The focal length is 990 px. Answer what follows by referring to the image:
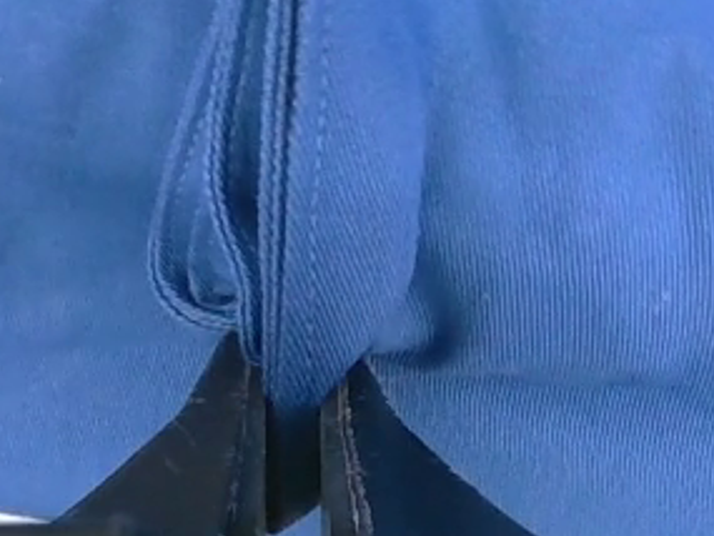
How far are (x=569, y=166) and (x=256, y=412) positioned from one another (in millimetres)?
61

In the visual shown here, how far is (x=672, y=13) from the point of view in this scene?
0.471 ft

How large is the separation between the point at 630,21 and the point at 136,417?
9.3 centimetres

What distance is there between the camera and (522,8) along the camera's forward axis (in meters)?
0.141

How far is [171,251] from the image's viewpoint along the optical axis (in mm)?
138

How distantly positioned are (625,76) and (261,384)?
2.73 inches

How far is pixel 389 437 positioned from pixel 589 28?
72 millimetres

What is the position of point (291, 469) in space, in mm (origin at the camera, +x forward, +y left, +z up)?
(130, 9, -26)

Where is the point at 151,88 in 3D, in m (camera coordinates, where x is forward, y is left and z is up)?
(0.137, 0.029, 0.025)

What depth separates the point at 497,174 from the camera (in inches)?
5.54

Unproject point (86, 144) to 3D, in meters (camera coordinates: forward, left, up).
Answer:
(0.139, 0.039, 0.018)

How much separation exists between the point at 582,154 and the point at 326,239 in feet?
0.136

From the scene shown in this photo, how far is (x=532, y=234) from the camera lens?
0.465ft

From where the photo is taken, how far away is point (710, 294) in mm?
147

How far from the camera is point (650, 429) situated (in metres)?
0.151

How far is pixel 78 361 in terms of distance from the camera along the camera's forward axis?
0.147 meters

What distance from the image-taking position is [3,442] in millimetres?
154
